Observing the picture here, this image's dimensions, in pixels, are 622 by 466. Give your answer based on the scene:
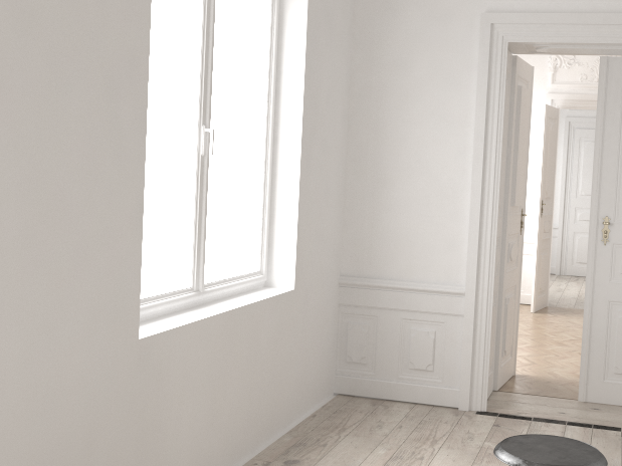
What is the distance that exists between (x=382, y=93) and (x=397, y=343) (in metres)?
1.68

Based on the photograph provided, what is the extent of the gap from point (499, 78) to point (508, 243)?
134 cm

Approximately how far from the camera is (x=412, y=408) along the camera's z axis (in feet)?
19.1

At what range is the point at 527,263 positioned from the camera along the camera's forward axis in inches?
423

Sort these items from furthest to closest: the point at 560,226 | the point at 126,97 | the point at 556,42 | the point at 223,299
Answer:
the point at 560,226
the point at 556,42
the point at 223,299
the point at 126,97

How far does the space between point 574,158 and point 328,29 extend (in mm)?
9662

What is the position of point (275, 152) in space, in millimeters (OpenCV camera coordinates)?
(-203, -474, 5229)

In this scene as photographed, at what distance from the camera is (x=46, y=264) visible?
2999 millimetres

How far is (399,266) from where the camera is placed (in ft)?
19.5

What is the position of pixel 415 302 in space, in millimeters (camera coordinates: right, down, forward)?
(697, 465, 5886)

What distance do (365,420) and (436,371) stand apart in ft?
2.21

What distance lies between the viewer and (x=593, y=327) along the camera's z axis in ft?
19.9

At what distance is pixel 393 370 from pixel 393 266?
70 cm

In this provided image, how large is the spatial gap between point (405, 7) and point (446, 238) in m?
1.55

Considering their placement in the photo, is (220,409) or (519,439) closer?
(519,439)

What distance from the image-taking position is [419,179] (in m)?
5.85

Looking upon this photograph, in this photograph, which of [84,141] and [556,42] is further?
[556,42]

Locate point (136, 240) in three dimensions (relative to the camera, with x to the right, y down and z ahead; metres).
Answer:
(-0.68, 0.03, 3.52)

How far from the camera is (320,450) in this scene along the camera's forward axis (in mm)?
4888

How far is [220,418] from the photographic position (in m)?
4.38

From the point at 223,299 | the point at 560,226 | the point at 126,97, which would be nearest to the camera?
the point at 126,97

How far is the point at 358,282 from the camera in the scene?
5.99 m

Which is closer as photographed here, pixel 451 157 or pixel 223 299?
pixel 223 299
